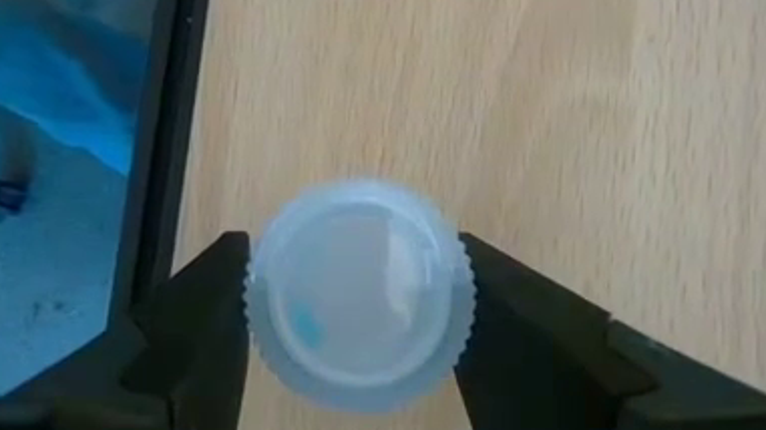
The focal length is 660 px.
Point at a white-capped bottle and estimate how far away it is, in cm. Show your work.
Location: (360, 264)
Endpoints: (360, 179), (360, 410)
Size in the image = 410 - 179 = 231 px
True size ≈ 3.1 cm
Distance from the camera = focal length · true size / size in the image = 660 · 3.1 / 231 = 8.9 cm
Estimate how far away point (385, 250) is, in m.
0.09
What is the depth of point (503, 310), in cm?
8.3
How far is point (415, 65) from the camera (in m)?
0.16
